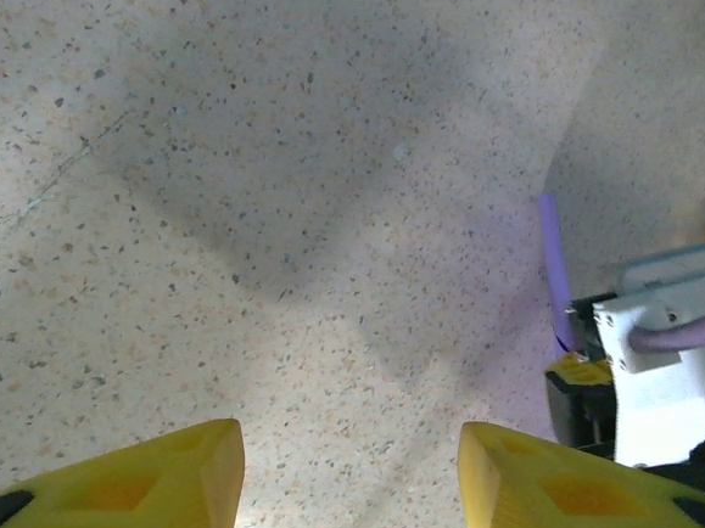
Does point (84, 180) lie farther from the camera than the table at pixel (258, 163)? no
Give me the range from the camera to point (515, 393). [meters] 0.327 m.
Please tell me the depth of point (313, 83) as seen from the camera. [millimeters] Approximately 235 mm.
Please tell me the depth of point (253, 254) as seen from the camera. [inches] Approximately 8.5 in.
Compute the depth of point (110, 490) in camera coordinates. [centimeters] I'd say 7.0 cm.
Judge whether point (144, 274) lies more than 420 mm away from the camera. no
